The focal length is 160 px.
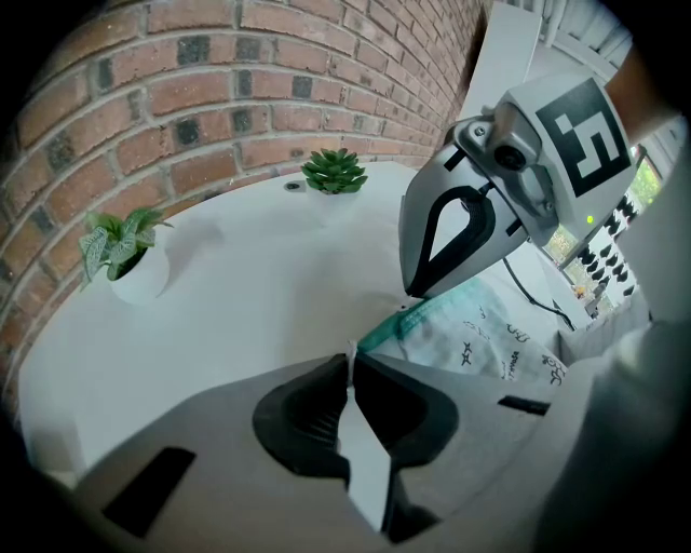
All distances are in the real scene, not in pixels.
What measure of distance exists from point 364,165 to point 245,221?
0.383 m

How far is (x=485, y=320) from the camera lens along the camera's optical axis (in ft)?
0.441

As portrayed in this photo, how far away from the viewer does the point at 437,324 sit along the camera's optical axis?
116 mm

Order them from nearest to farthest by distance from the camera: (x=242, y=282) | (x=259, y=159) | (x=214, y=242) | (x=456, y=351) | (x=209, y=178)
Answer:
(x=456, y=351)
(x=242, y=282)
(x=214, y=242)
(x=209, y=178)
(x=259, y=159)

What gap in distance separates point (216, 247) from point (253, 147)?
0.198 meters

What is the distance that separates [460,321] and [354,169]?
0.185m

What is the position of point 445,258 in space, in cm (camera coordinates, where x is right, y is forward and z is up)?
(8.0, 12.2, 1.3)

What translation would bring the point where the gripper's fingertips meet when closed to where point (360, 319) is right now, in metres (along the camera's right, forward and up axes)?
(0.002, 0.022, 0.017)

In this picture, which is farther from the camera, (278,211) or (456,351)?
(278,211)

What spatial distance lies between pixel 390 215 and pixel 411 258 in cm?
15.2

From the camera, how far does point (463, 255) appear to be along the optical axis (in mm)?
109

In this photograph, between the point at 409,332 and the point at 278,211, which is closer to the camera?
the point at 409,332

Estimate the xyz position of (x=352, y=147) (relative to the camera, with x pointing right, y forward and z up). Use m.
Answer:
(0.013, 0.378, 0.347)

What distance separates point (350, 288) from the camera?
0.487 feet

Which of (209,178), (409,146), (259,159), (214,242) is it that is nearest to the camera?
(214,242)

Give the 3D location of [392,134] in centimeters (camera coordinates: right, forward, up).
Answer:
(15.4, 45.0, 48.5)

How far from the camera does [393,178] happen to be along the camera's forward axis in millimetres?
383

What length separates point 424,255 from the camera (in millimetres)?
118

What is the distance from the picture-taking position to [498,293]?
170 millimetres

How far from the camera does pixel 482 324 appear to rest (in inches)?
5.15

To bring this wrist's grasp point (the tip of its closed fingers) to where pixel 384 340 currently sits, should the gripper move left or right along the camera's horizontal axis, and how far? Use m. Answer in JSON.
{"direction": "right", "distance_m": 0.020}

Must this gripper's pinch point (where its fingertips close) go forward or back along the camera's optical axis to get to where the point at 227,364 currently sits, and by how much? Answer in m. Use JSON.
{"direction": "back", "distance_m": 0.019}

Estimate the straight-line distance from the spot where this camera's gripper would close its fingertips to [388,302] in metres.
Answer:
0.054

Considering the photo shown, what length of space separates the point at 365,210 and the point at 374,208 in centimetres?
1.7

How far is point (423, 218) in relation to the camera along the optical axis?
0.107 meters

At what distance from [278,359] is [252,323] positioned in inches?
1.38

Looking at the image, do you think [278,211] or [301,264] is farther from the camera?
[278,211]
